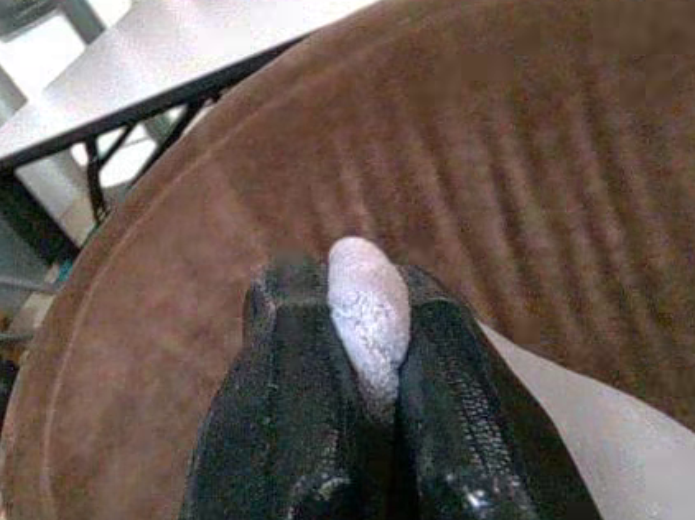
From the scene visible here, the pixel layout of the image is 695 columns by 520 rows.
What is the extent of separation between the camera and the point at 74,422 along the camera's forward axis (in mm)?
535

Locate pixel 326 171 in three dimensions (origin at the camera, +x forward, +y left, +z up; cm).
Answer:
(55.1, 1.7, 7.4)

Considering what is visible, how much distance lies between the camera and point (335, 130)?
0.547m

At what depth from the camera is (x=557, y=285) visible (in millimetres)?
508

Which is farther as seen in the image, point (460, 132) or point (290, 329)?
point (460, 132)

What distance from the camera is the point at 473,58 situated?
496mm

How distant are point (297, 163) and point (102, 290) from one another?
0.201 m

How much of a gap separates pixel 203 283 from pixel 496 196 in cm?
25.4

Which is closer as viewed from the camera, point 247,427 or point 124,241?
point 247,427

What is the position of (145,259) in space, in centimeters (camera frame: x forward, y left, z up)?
(57.1, 17.6, 0.1)

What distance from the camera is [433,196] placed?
0.525m

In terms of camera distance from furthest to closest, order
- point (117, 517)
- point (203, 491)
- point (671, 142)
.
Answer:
1. point (117, 517)
2. point (671, 142)
3. point (203, 491)

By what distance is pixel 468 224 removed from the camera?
520 millimetres

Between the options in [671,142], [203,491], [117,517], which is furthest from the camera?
[117,517]

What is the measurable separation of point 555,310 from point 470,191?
11.0 cm

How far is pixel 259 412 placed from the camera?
63 millimetres

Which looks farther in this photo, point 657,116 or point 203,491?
point 657,116

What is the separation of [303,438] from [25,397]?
57.6 centimetres

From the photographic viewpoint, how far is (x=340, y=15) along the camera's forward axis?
638mm

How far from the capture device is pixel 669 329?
1.600 feet

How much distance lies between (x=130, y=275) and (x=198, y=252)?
62mm

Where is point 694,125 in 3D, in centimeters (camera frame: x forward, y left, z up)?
(43.0, -21.7, 8.5)

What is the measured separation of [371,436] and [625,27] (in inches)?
17.61
